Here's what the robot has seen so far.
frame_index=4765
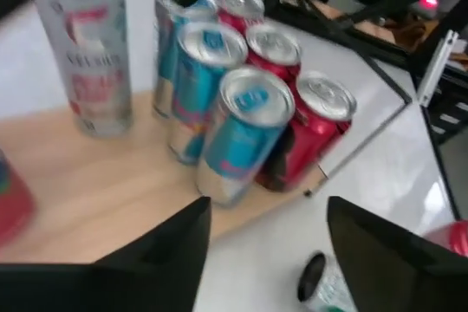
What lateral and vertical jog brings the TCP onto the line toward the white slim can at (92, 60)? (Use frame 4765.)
left by 0.122 meters, up by 0.053 meters
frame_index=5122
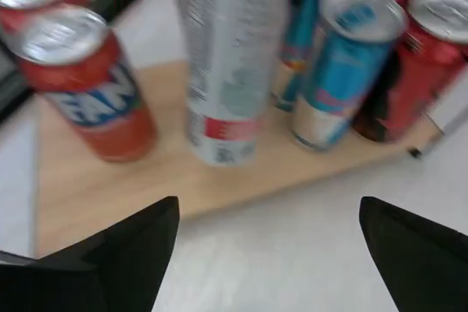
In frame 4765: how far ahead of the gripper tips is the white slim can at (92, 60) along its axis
0.124 meters
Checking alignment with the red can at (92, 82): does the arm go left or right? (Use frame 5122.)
left
